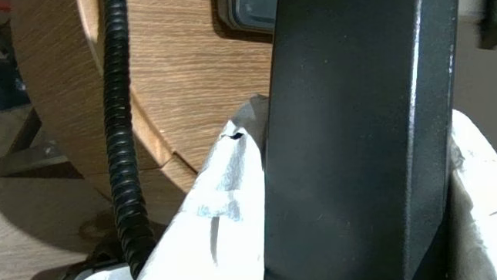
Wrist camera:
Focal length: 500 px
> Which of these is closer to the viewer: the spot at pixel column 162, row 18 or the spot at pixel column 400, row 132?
The spot at pixel column 400, row 132 is closer.
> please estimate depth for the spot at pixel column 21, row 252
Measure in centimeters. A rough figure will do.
Roughly 84 centimetres from the viewpoint.
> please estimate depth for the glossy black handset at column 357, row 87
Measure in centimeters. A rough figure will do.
Depth: 10 centimetres.
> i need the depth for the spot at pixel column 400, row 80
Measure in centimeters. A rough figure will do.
It's 10 centimetres away.
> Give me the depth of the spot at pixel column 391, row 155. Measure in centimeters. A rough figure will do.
That's 10 centimetres.
